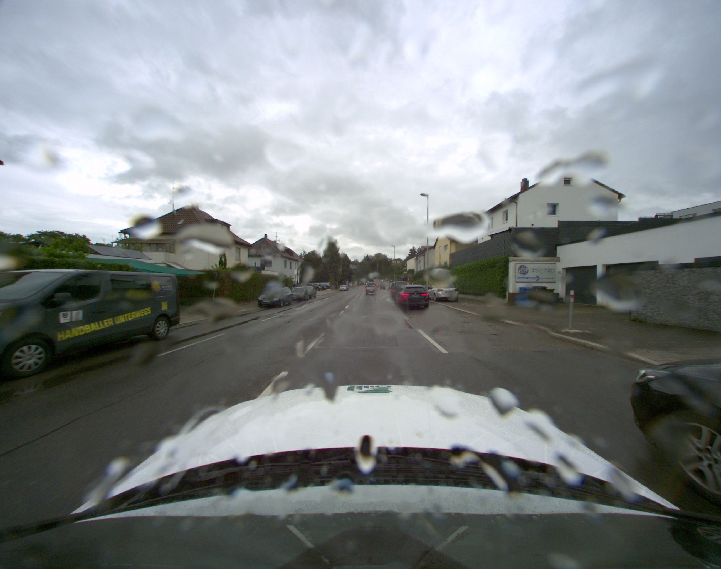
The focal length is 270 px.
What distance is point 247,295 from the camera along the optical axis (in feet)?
72.8

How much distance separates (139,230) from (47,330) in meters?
28.0

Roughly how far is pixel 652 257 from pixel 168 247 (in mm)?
34854

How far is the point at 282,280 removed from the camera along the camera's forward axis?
3093cm

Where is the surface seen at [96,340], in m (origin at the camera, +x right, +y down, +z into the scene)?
(-5.87, 1.24, 5.90)

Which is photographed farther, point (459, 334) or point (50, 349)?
point (459, 334)

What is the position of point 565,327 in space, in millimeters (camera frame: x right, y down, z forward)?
(5847, 1302, 7870)

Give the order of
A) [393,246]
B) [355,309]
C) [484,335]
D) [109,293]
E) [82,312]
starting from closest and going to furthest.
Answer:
[82,312] < [109,293] < [484,335] < [355,309] < [393,246]

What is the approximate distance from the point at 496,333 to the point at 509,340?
1029mm

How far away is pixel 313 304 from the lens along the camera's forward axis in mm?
22629

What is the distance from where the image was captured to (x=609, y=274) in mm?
13603

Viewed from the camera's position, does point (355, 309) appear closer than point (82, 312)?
No

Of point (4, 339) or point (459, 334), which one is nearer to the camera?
point (4, 339)

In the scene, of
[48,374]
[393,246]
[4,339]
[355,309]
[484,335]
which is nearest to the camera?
[4,339]

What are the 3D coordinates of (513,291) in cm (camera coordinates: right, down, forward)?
(921, 53, 1675)

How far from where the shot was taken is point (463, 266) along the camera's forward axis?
24.3 meters

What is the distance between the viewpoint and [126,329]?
6605 mm

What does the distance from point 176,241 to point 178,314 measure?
23.0 m

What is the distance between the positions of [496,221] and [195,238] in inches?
1228

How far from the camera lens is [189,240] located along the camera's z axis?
26.8m

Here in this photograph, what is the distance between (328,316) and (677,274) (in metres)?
12.4

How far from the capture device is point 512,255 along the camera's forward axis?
17378 mm

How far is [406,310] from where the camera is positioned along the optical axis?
15.7m
